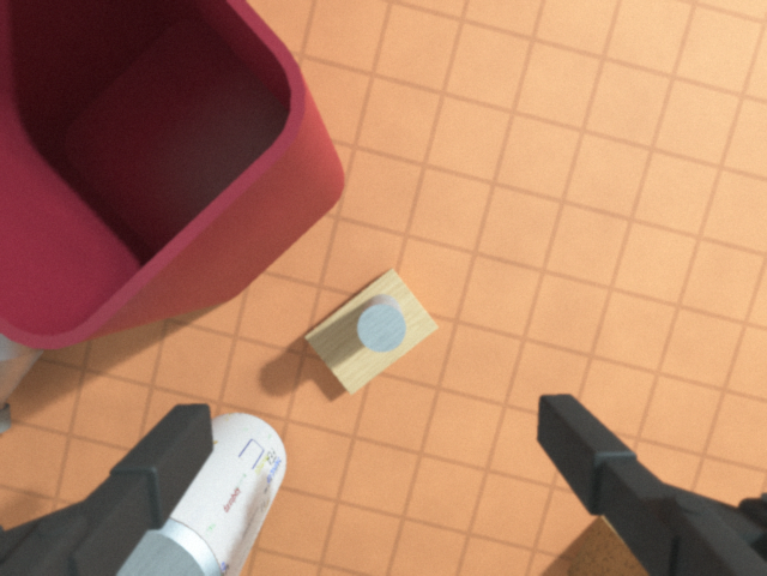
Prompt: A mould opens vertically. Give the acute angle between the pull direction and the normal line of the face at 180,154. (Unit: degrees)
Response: 0

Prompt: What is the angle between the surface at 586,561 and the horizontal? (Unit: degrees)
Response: 90

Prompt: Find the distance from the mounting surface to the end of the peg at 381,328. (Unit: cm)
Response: 5.9

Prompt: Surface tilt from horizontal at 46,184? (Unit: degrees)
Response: 90

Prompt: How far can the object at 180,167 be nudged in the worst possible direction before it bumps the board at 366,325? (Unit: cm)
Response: 5.0

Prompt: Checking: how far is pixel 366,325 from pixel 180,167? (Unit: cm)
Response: 16.9

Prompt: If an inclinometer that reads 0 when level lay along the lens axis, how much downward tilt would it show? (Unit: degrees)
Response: 86

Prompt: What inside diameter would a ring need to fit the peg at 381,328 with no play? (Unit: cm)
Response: 2.4

